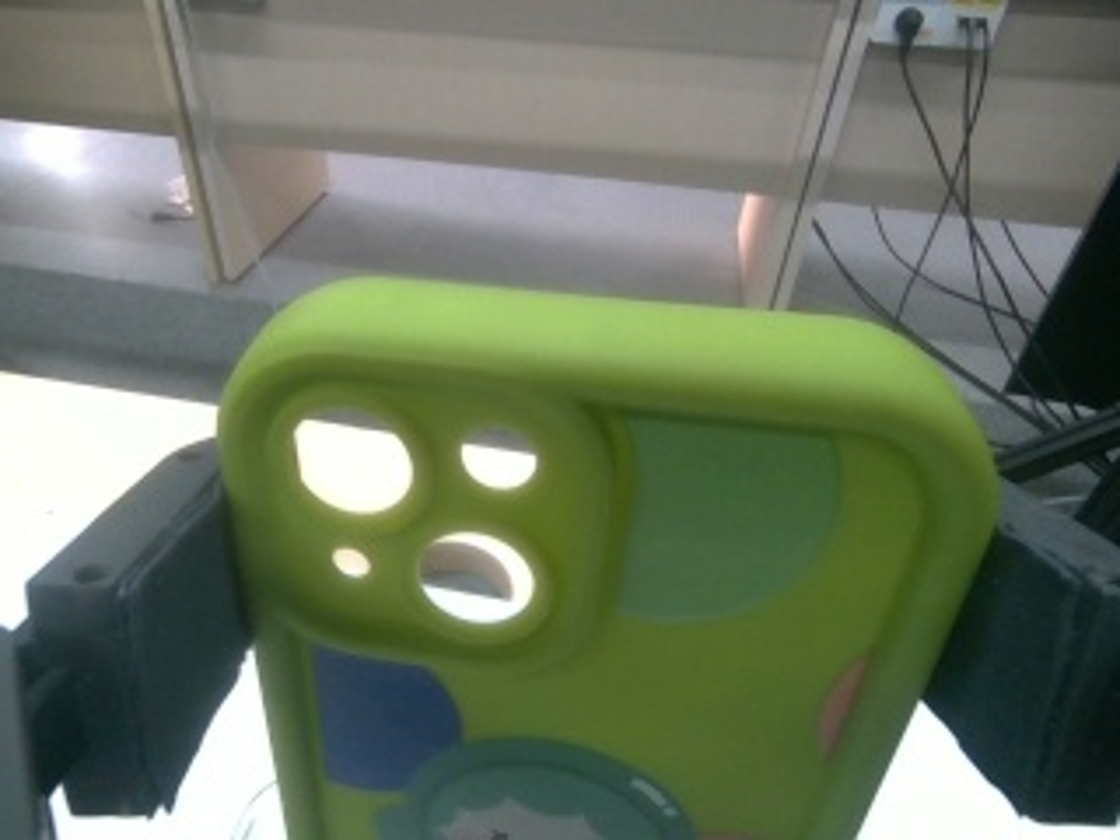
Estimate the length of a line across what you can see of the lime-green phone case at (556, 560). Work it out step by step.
Real span ≈ 7.6 cm
Endpoints: (243, 560), (978, 560)
Apparent span = 978 − 243 = 735 px
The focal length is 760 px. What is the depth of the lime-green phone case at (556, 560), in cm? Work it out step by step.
Depth = focal length × real span / apparent span = 760 × 7.6 / 735 = 7.9 cm
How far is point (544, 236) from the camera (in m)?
2.009
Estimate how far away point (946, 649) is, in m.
0.083
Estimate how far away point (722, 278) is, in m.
1.836
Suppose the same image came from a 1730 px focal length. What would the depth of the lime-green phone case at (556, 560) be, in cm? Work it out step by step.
Depth = focal length × real span / apparent span = 1730 × 7.6 / 735 = 17.9 cm
